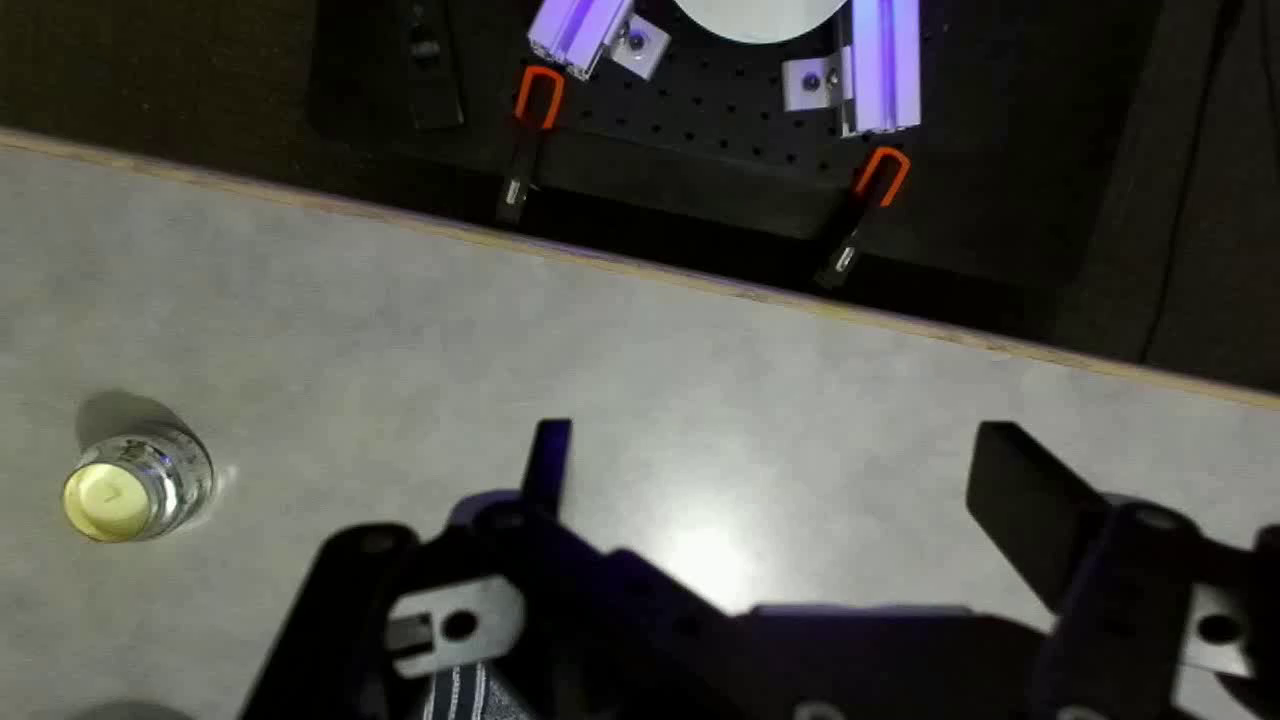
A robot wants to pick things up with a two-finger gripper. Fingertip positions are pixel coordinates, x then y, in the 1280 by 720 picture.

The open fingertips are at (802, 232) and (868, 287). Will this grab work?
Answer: Yes

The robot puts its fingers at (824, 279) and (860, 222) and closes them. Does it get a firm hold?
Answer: No

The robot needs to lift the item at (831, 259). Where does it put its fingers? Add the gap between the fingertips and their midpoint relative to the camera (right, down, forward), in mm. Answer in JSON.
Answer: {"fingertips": [[839, 207], [882, 237]], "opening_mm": 38, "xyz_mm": [157, -101, 527]}

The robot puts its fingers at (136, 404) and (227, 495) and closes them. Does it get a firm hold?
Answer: No

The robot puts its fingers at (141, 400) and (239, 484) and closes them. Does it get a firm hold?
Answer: No

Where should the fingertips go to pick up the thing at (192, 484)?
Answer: [[104, 429], [181, 535]]

